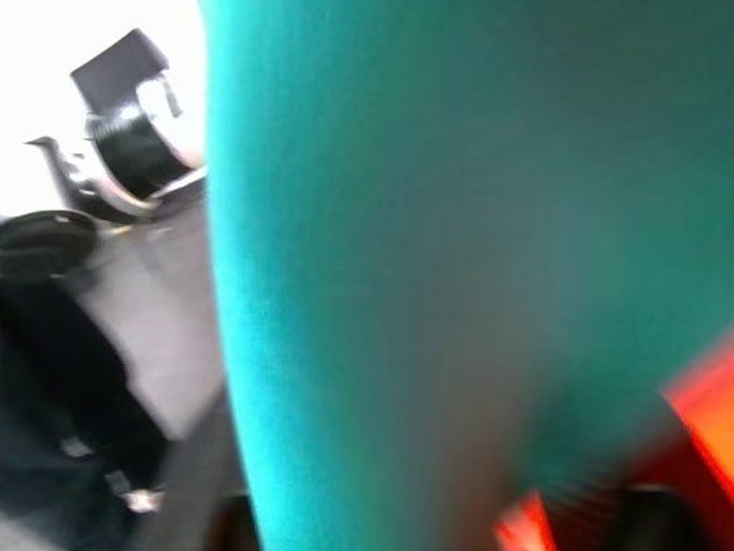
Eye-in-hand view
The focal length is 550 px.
Which object has the greater depth, pixel (x=159, y=190) or the teal strap at (x=463, y=220)?
Options: the teal strap at (x=463, y=220) | pixel (x=159, y=190)
Answer:
pixel (x=159, y=190)
Could you work out the distance between pixel (x=435, y=404) and pixel (x=518, y=337)?
Answer:
1.2 centimetres.
What is the distance between the camera and pixel (x=616, y=44)?
Options: 11.3 centimetres | 2.9 centimetres | 5.7 centimetres
Answer:
5.7 centimetres
Report the depth value at pixel (x=650, y=169).
Options: 6.1 centimetres | 4.0 centimetres
Answer:
6.1 centimetres
What's the camera's distance to pixel (x=435, y=404)?
Options: 47.6 centimetres | 24.3 centimetres | 6.3 centimetres | 12.4 centimetres
Answer:
6.3 centimetres
What's the z-distance of pixel (x=518, y=337) from the camera?
Options: 8.7 centimetres | 6.2 centimetres
Answer:
6.2 centimetres
